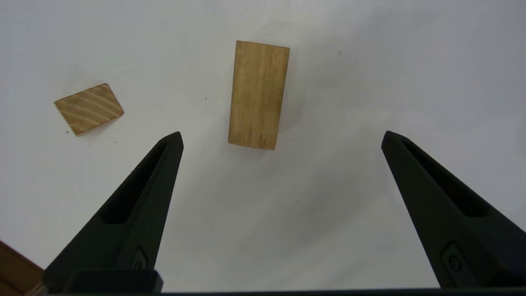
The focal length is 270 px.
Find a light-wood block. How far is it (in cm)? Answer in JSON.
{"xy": [259, 95], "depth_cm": 15.0}
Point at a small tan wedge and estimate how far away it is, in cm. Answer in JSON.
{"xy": [89, 109], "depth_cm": 18.1}
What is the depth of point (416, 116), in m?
0.174
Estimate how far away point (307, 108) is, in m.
0.179
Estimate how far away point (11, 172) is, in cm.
22.2
